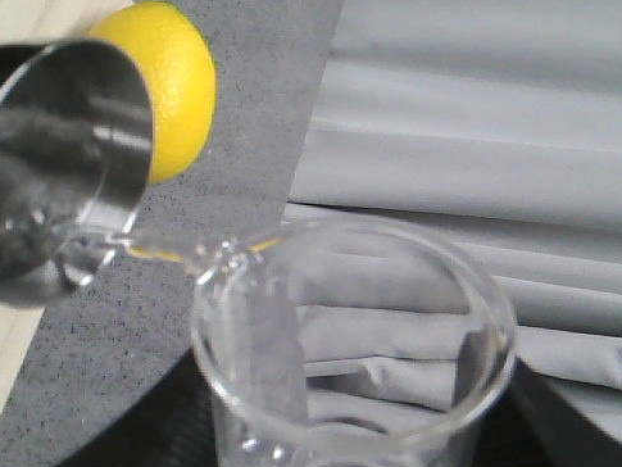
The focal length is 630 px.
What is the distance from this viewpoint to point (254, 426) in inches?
3.35

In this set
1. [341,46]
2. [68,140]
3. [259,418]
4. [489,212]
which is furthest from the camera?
[341,46]

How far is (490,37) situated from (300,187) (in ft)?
0.922

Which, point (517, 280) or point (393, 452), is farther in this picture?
point (517, 280)

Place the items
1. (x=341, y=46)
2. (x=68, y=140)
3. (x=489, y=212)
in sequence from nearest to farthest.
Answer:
(x=68, y=140) → (x=489, y=212) → (x=341, y=46)

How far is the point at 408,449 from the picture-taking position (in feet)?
0.286

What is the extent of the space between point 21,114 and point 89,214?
2.6 cm

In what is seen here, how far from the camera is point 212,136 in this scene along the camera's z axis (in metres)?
0.490

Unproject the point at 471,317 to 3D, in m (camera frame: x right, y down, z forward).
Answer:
(0.034, 0.018, 0.134)

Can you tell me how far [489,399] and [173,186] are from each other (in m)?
0.379

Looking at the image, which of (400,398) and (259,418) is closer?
(259,418)

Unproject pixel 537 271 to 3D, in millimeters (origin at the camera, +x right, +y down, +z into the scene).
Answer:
(214, 36, 582)

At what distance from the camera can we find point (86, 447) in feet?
0.272

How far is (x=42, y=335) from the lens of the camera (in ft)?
1.114

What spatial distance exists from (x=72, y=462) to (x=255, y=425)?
2.2 cm

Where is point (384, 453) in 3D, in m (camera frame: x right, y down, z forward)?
(0.010, 0.029, 0.083)

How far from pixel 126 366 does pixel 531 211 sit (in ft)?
1.354

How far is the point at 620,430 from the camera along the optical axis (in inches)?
20.42

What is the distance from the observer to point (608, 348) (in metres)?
0.541

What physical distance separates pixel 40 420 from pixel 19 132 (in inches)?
11.27

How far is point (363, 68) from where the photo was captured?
0.748m

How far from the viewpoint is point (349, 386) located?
0.133 meters

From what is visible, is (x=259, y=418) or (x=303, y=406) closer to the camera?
(x=259, y=418)
